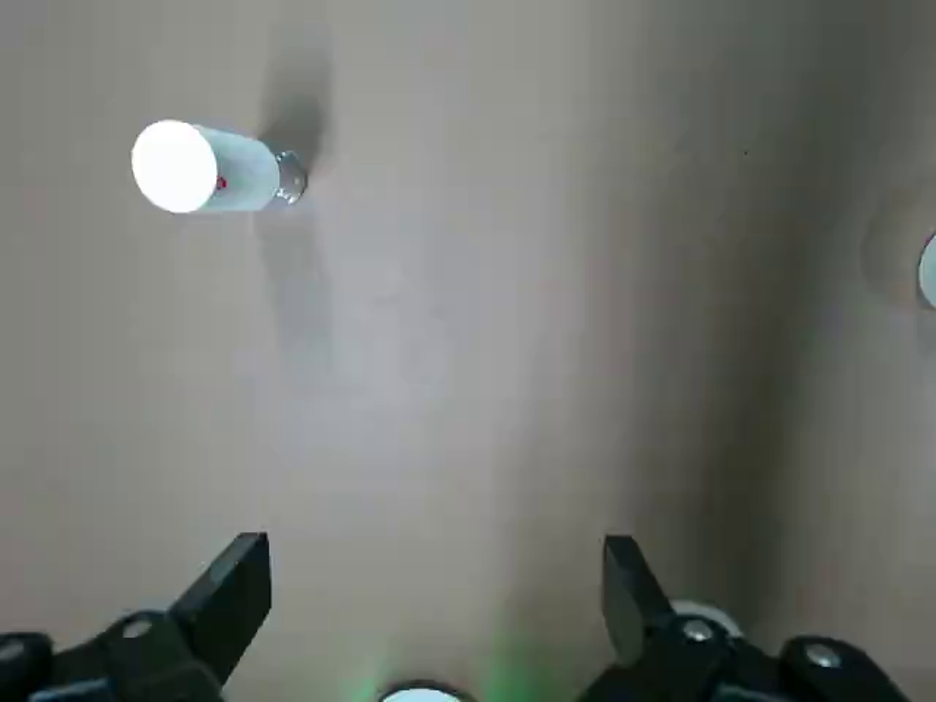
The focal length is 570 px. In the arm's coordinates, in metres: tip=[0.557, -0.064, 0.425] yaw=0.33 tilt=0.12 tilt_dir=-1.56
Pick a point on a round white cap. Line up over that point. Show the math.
Round white cap: pixel (173, 161)
Going straight down, the gripper lands at: (485, 308)
Offset right in the image ≈ -0.202 m
Offset up in the image ≈ 0.126 m
Image right, in the arm's axes = (cos(yaw), sin(yaw)) = (cos(0.33), sin(0.33)) = (0.946, 0.324)
Image up, in the arm's axes = (-sin(yaw), cos(yaw)) = (-0.324, 0.946)
Move = offset right × image right + offset up × image up = -0.202 × (0.946, 0.324) + 0.126 × (-0.324, 0.946) = (-0.232, 0.054) m
Target = tip + move = (0.557, -0.064) + (-0.232, 0.054) = (0.325, -0.010) m
Distance to move = √((-0.232)² + 0.054²) = 0.238 m
Lined up before moving (within 0.02 m)? 0.238 ≥ 0.02, so no
